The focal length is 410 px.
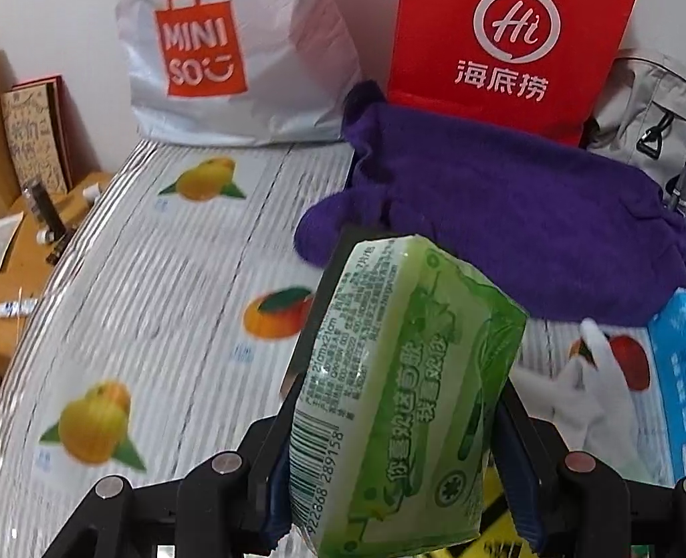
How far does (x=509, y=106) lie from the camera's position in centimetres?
37.9

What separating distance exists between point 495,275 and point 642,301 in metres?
0.137

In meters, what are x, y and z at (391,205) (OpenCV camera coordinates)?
(0.040, -0.062, 0.339)

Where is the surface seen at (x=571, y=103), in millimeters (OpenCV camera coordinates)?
(235, -189, 357)

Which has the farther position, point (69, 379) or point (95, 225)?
point (95, 225)

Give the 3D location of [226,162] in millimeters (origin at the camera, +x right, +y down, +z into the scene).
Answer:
(-118, -115, 389)

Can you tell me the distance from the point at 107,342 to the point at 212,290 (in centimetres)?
9.3

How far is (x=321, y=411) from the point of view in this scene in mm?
77

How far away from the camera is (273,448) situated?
8.2 centimetres

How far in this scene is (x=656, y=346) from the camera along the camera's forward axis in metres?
0.271

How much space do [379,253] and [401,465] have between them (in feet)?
0.139

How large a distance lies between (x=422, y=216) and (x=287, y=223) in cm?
11.5

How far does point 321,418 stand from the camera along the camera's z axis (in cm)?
7.7

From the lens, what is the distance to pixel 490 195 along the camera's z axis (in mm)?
378

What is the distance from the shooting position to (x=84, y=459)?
0.711 feet

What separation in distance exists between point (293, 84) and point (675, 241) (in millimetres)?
403

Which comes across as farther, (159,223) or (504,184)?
(504,184)

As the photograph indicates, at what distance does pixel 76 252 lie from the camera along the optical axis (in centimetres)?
32.2

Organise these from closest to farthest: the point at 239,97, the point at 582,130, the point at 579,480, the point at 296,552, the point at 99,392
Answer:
the point at 579,480, the point at 296,552, the point at 99,392, the point at 239,97, the point at 582,130

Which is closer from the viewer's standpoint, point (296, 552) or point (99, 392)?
point (296, 552)

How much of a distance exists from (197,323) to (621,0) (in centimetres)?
47.1

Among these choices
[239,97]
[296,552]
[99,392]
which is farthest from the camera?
[239,97]

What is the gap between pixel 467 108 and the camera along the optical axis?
39.5 centimetres
